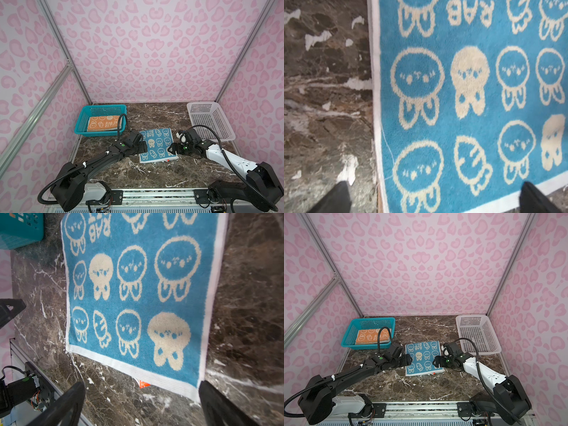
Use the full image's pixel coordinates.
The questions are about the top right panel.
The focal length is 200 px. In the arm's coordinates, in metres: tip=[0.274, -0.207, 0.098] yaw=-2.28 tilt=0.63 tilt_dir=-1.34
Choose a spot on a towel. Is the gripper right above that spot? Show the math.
Towel: at (472, 93)
Spot straight below the gripper: (391, 146)
Error right in the picture ≈ 0.085 m
Error up in the picture ≈ 0.042 m
Picture right, in the arm's axes = (cos(yaw), sin(yaw)) = (cos(-2.28), sin(-2.28)) = (-0.651, -0.759)
Picture up, in the arm's axes = (-sin(yaw), cos(yaw)) = (0.759, -0.651)
Move = error right · picture right + error up · picture up = 0.085 · (-0.651, -0.759) + 0.042 · (0.759, -0.651) = (-0.023, -0.092) m
Goal = tip + move = (0.274, -0.207) + (-0.023, -0.092) = (0.251, -0.299) m
Length of the move = √((-0.023)² + (-0.092)²) = 0.095 m
Lined up (within 0.02 m)? 0.095 ≥ 0.02, so no
